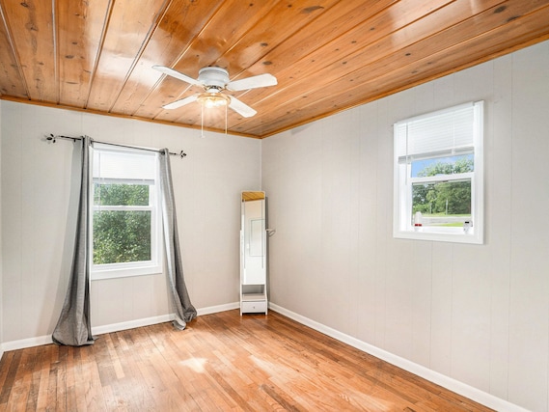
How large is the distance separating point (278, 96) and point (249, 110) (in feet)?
1.67

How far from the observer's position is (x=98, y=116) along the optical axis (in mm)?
3561

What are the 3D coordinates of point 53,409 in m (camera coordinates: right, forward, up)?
(-1.52, 2.19, -1.40)

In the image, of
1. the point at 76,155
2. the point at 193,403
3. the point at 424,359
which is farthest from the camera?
the point at 76,155

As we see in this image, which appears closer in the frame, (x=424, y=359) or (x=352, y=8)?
(x=352, y=8)

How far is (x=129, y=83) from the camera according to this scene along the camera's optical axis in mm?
2725

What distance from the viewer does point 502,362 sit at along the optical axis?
229 centimetres

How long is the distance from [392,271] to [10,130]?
3864mm

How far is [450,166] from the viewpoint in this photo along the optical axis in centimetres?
264

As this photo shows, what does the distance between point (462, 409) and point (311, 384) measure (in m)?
1.05

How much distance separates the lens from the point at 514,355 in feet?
7.35

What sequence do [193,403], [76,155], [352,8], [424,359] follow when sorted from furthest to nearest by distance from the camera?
1. [76,155]
2. [424,359]
3. [193,403]
4. [352,8]

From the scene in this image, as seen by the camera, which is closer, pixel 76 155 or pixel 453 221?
pixel 453 221

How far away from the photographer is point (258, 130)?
14.6ft

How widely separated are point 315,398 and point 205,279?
88.9 inches

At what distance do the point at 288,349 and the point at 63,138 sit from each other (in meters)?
3.17

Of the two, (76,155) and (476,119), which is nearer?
(476,119)

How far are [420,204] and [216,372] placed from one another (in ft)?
7.39

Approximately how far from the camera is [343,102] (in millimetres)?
3308

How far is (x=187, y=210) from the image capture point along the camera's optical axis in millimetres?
4137

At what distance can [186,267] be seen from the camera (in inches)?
162

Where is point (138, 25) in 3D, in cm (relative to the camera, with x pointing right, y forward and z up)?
(-78, 185, 104)

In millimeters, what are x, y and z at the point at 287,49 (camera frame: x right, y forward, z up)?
(81, 2171, 1037)
